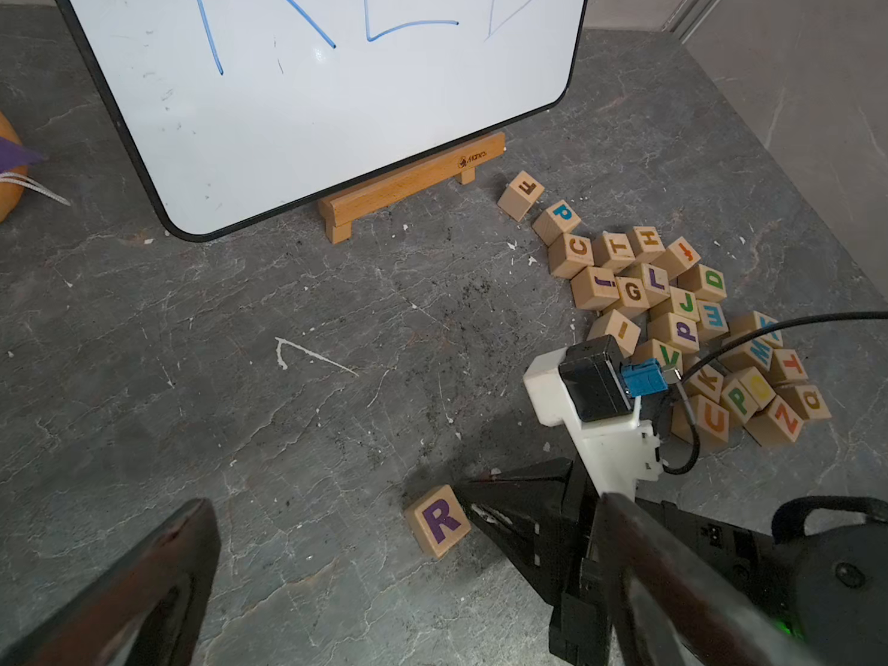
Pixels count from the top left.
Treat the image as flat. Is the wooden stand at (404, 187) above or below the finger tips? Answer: above
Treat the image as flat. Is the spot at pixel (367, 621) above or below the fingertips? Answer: below
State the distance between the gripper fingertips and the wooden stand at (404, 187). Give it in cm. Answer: 27.9 cm
